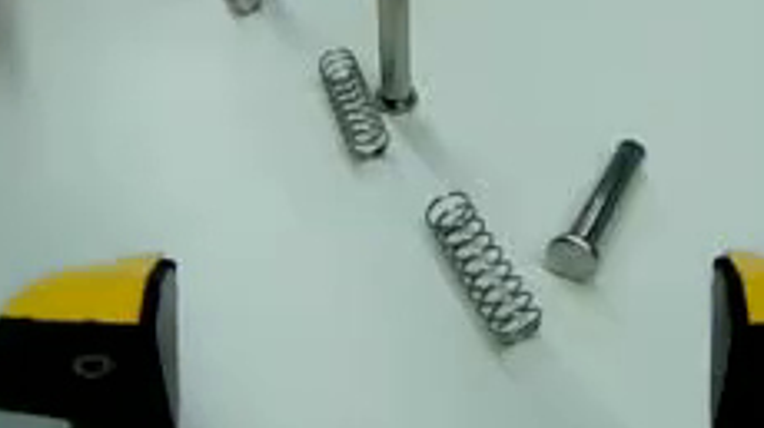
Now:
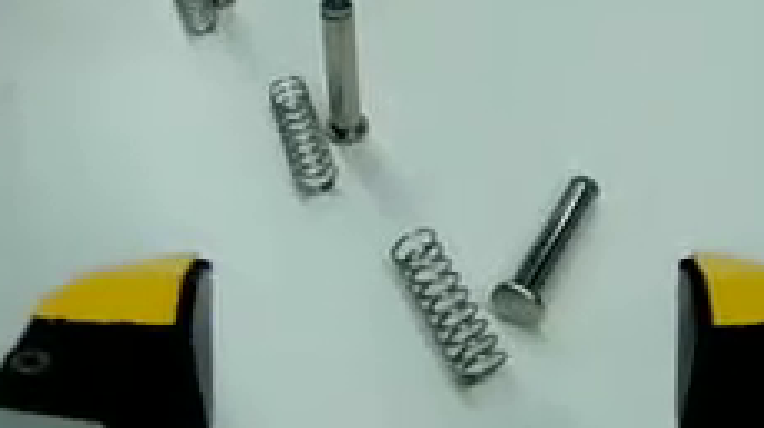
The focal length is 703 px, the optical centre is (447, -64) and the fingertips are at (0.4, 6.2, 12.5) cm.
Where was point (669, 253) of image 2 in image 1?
[705, 252]
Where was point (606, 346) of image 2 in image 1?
[652, 310]
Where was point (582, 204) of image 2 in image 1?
[631, 164]
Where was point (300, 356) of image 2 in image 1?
[345, 317]
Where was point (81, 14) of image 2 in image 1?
out of view
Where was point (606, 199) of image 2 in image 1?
[650, 164]
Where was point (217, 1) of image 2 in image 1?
out of view
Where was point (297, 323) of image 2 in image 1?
[342, 284]
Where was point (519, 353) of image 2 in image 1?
[564, 311]
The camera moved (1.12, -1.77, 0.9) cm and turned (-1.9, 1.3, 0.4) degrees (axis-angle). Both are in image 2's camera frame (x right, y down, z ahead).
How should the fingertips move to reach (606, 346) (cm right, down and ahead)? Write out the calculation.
Match in image 1: (652, 310)
Lens distortion: too large to triangulate
Depth by eye ~ 17.6 cm
Right of the camera ~ 4.6 cm
Down from the camera ~ 12.0 cm
From the fingertips = (right, down, depth) - fingertips = (4.6, 12.0, 17.6) - (0.4, 6.2, 12.5) = (4.2, 5.8, 5.1) cm
Is that point where the fingertips would close? no
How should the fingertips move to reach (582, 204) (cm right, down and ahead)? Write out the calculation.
Match in image 1: (631, 164)
Lens distortion: large, but it mostly cancels out here
With the camera's turn undone = (631, 164) rotated by (1.9, -1.3, -0.4) degrees = (614, 136)
Parallax in y = 136 - 204 = -68 px
Pixels from centre = 136 - (-64) = 200 px
Depth = (focal length * move down - pixels from centre * move ahead) / parallax = (703 * (-1.77) - 200 * 0.9) / (-68) = (-1244.31 - 180) / (-68) = -1424.31 / (-68) = 20.9 cm
Right of the camera ~ 4.3 cm
Down from the camera ~ 8.5 cm
From the fingertips = (right, down, depth) - fingertips = (4.3, 8.5, 20.9) - (0.4, 6.2, 12.5) = (3.9, 2.3, 8.4) cm
Is that point where the fingertips would close? no
